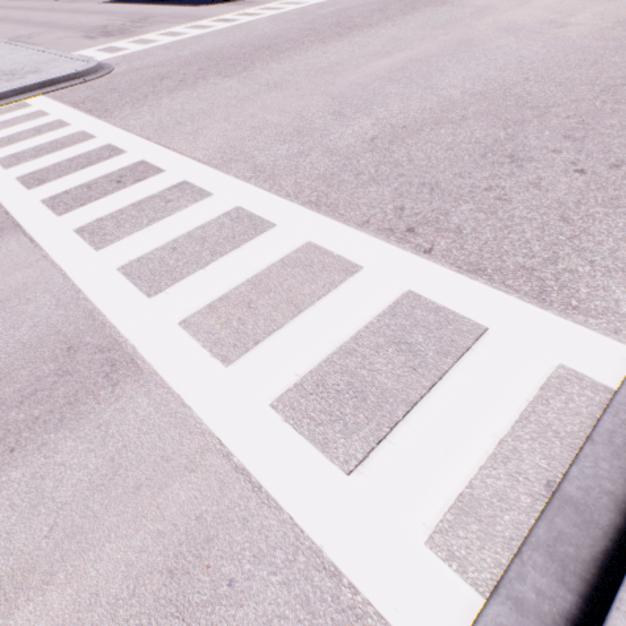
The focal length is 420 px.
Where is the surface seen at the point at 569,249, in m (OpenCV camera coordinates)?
(2.66, -0.67, 4.62)

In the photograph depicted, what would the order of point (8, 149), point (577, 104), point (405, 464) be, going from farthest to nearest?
point (8, 149) → point (577, 104) → point (405, 464)

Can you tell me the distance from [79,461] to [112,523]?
23.8 inches

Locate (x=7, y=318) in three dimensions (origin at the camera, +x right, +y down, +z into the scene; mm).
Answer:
(-3320, 54, 4323)

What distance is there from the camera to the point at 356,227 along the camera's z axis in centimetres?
519

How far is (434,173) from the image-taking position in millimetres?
6091

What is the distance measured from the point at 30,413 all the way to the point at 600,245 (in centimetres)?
572

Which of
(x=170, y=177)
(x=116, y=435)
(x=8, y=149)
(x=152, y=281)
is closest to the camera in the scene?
(x=116, y=435)

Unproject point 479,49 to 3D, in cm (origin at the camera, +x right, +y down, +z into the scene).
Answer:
(418, -673, 1088)

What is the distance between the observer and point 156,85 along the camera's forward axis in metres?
11.1

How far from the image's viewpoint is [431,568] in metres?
2.53

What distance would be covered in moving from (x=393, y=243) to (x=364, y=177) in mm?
1729

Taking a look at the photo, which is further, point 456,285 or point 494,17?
point 494,17

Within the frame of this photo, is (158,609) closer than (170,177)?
Yes

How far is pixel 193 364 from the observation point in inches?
147

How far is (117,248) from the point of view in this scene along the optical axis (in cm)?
519

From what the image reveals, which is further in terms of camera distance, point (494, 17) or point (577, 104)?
point (494, 17)

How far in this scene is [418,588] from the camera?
2.46m

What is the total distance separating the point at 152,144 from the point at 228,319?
214 inches

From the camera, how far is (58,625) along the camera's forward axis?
7.74 feet

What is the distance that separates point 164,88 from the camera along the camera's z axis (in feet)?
35.1

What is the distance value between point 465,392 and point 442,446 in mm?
531

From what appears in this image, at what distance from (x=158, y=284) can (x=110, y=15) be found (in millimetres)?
28981
